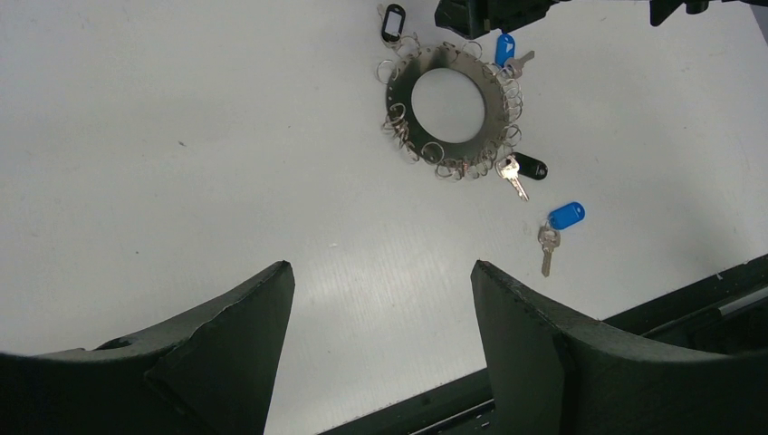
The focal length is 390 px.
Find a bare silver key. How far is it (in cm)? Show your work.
Pixel: (548, 233)
Opposite edges: (549, 227), (549, 275)
Size in pixels = 275 - 227 = 48 px
True size: about 5.1 cm
Depth = focal length * true size / size in pixels = 390 * 5.1 / 48 = 41.4 cm
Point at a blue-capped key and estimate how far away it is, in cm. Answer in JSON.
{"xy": [569, 215], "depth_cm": 42.0}
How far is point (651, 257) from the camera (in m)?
0.44
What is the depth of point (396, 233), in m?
0.38
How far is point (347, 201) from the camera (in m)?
0.38
